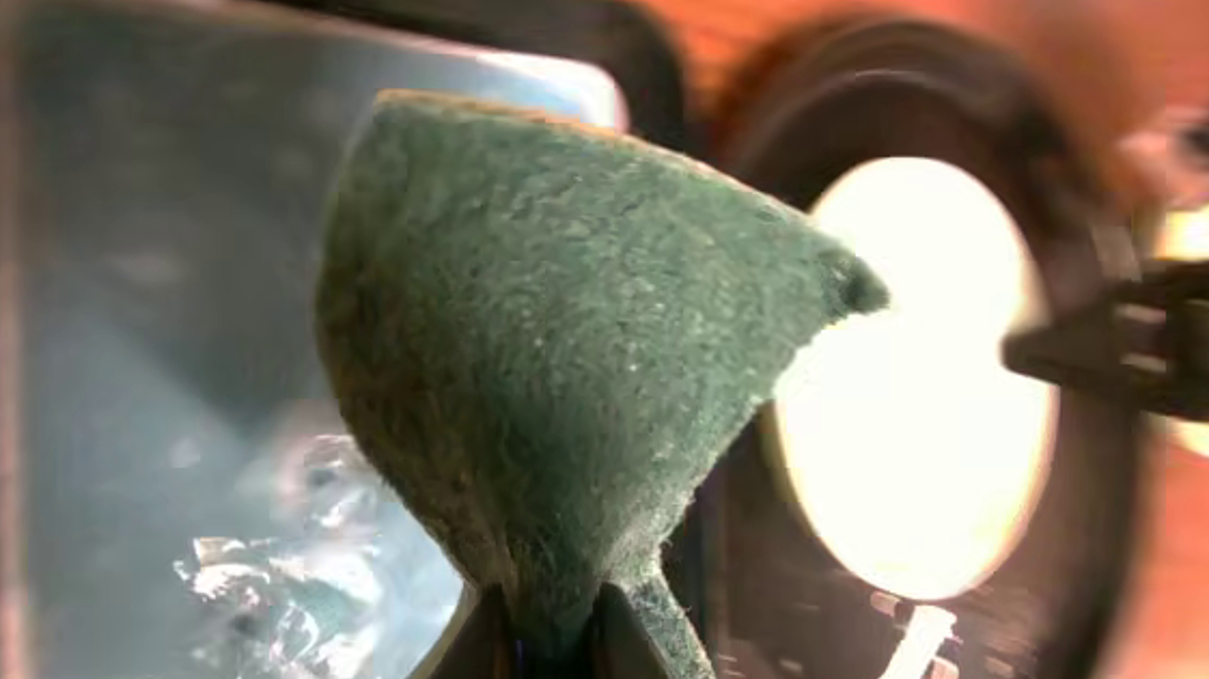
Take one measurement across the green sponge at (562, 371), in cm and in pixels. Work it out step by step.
True size ≈ 5.9 cm
Opposite edges: (483, 586), (647, 146)
Size in pixels = √((647 − 483)² + (586 − 146)²) = 470 px
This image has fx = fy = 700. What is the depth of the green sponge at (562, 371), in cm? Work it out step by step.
Distance from the camera = focal length × true size / size in pixels = 700 × 5.9 / 470 = 8.8 cm
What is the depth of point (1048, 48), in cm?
40.7
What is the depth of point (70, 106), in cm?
16.7
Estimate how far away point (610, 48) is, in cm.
22.1
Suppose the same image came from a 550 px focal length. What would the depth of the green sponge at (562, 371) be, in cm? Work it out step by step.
Distance from the camera = focal length × true size / size in pixels = 550 × 5.9 / 470 = 6.9 cm
